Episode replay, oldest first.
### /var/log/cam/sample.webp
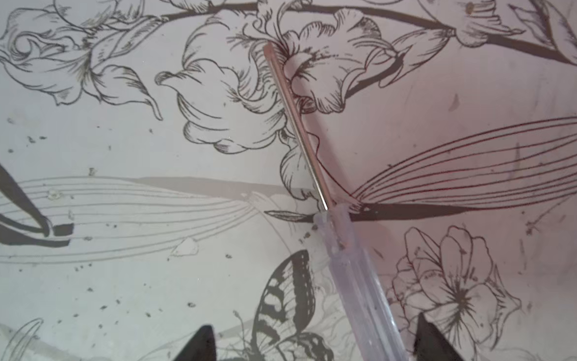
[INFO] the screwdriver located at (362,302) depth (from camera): 138 mm
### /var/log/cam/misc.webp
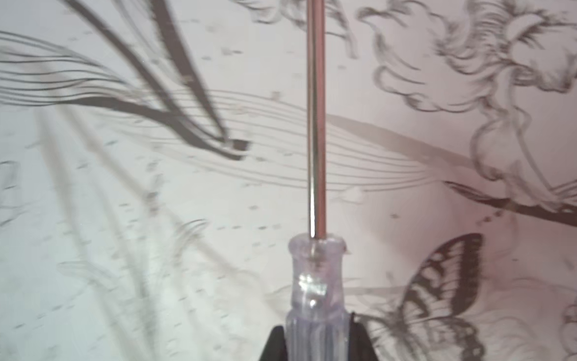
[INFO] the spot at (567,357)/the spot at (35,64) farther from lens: the spot at (35,64)
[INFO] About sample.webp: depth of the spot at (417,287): 142 mm
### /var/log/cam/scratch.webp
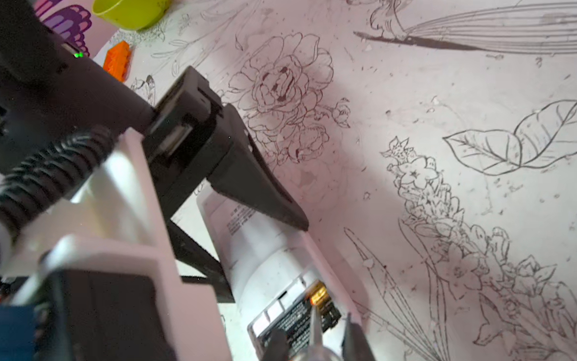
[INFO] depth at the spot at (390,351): 162 mm
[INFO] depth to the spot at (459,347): 148 mm
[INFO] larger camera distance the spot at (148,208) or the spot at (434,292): the spot at (434,292)
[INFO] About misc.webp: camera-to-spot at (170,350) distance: 168 mm
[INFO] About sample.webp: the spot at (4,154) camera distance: 158 mm
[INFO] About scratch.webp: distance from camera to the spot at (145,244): 108 mm
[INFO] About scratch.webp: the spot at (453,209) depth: 169 mm
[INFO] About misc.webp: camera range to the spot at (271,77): 146 mm
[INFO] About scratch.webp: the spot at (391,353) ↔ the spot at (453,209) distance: 73 mm
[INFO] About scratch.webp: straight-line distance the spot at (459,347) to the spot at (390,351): 32 mm
